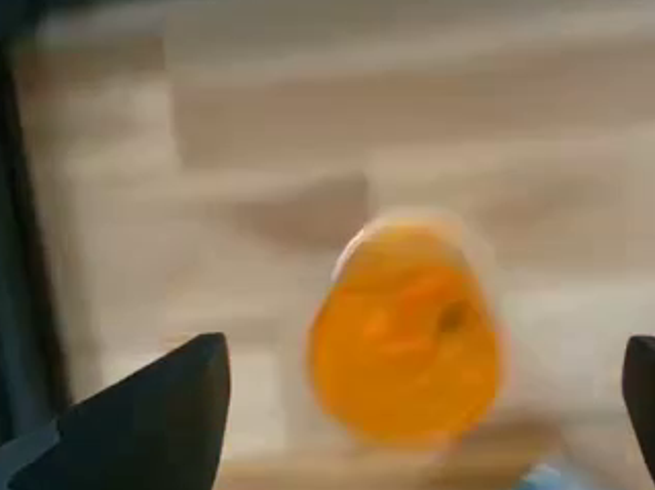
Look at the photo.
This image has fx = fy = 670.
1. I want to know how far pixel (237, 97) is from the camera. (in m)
0.192
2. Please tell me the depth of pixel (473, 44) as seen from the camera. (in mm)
181
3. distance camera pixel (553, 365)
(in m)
0.184
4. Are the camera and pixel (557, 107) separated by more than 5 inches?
Yes
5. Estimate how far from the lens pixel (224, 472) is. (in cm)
20.7
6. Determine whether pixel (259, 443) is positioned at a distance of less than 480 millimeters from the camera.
Yes
